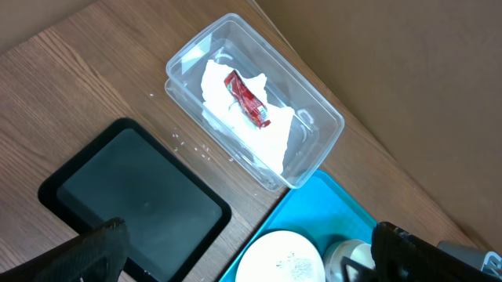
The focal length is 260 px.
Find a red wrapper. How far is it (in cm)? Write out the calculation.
Location: (253, 106)
Opposite edges: (227, 76), (267, 124)
Apparent span = √((267 - 227)² + (124 - 76)²) = 62 px
Real span ≈ 13.4 cm
Depth = focal length · real span / apparent span = 260 · 13.4 / 62 = 56.2 cm
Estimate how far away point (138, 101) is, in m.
0.50
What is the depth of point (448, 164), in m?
0.56
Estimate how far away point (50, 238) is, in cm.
40.7
